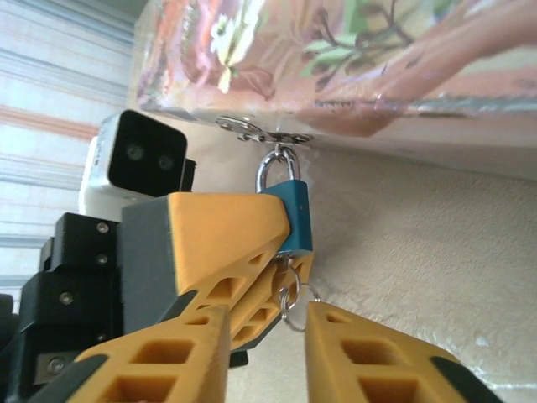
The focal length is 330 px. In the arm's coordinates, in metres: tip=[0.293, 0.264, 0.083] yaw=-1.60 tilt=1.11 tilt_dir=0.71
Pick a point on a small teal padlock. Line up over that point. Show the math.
Small teal padlock: pixel (291, 191)
Where the gripper would land: (410, 308)
Error right in the image ≈ 0.001 m
Error up in the image ≈ 0.039 m
Image right, in the arm's axes = (cos(yaw), sin(yaw)) = (cos(-1.60), sin(-1.60)) = (-0.029, -1.000)
Image up, in the arm's axes = (-sin(yaw), cos(yaw)) = (1.000, -0.029)
Move = error right * image right + error up * image up = 0.001 * (-0.029, -1.000) + 0.039 * (1.000, -0.029) = (0.039, -0.002) m
New position = tip + move = (0.293, 0.264) + (0.039, -0.002) = (0.332, 0.262) m
Distance to move = sqrt(0.039^2 + (-0.002)^2) = 0.039 m
Lined up already (within 0.02 m)? 0.039 >= 0.02, so no
